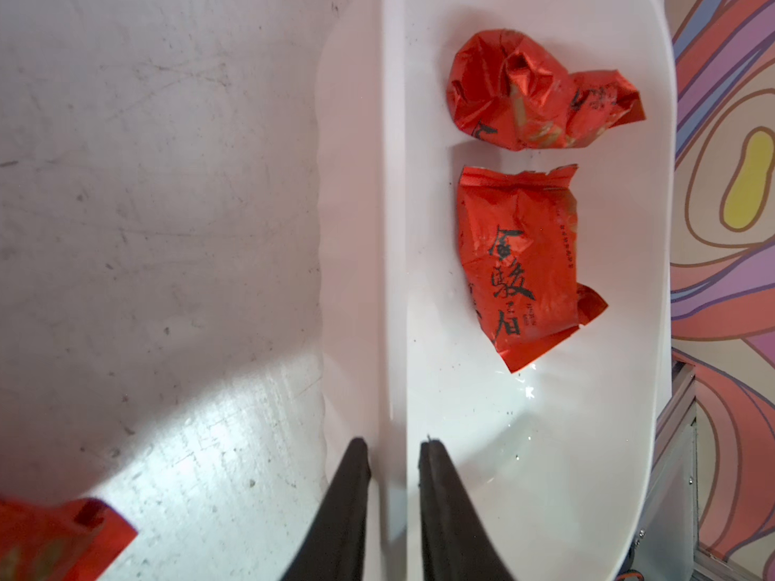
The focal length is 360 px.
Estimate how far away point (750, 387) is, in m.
0.400
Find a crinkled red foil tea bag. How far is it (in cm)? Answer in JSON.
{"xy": [520, 104], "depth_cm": 14.2}
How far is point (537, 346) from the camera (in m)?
0.170
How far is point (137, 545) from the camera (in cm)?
10.9
